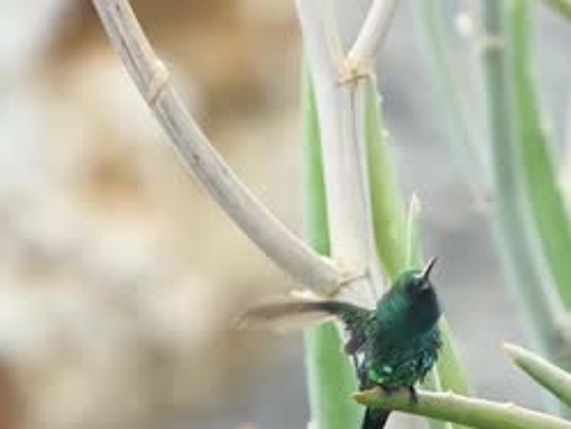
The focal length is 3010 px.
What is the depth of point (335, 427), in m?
1.139
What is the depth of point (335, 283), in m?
1.028
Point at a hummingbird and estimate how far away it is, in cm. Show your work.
Location: (379, 336)
Endpoints: (248, 310), (436, 352)
Apparent span = sqrt((436 - 248)**2 + (352 - 310)**2) = 193 px
Physical span ~ 6.3 cm
Depth = focal length * physical span / apparent span = 3010 * 6.3 / 193 = 98.3 cm
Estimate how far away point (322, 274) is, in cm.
102.4
